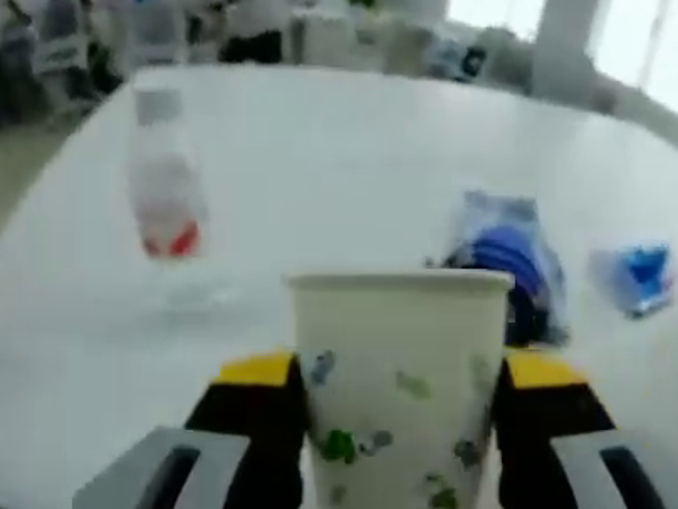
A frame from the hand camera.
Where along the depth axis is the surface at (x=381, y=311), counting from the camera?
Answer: 3.3 in
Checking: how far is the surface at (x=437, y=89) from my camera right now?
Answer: 36.9 in
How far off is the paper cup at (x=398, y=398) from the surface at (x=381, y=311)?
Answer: 0.9 in
